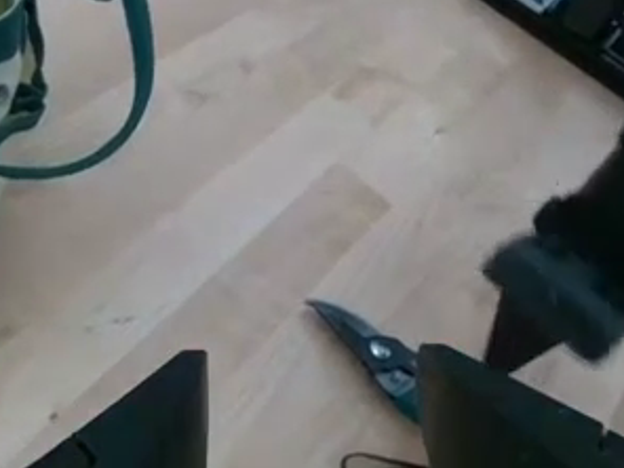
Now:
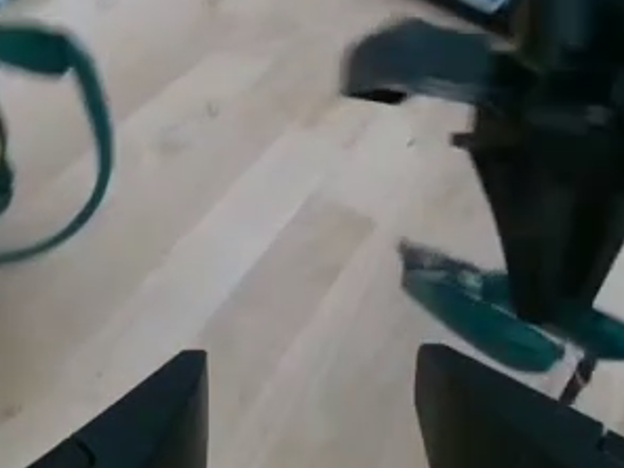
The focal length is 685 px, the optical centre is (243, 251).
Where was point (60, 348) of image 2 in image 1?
[63, 278]
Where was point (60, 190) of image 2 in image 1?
[82, 121]
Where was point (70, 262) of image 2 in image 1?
[84, 194]
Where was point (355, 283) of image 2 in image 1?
[364, 259]
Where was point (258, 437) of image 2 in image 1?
[249, 395]
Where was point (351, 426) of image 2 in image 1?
[341, 399]
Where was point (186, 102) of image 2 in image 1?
[220, 53]
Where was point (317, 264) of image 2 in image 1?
[329, 235]
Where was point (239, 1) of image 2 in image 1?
out of view
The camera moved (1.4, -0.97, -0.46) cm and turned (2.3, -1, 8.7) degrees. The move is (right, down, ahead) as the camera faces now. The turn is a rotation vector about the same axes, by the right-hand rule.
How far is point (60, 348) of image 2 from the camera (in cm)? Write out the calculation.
Same point in image 1: (63, 278)
Lens distortion: small
Without the rotation = (63, 278) rotated by (-2.3, 1, -8.7) degrees = (83, 331)
Parallax in x = 83 - 60 = 23 px
Pixels from centre = 83 - 243 = -160 px
Depth = (focal length * move right - pixels from centre * move ahead) / parallax = (685 * 1.4 - (-160) * (-0.46)) / 23 = (959 - 73.6) / 23 = 885.4 / 23 = 38.5 cm
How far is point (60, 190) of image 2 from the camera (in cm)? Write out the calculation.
Same point in image 1: (82, 121)
Lens distortion: small
Without the rotation = (82, 121) rotated by (-2.3, 1, -8.7) degrees = (80, 174)
Parallax in x = 80 - 60 = 20 px
Pixels from centre = 80 - 243 = -163 px
Depth = (focal length * move right - pixels from centre * move ahead) / parallax = (685 * 1.4 - (-163) * (-0.46)) / 20 = (959 - 74.98) / 20 = 884.02 / 20 = 44.2 cm
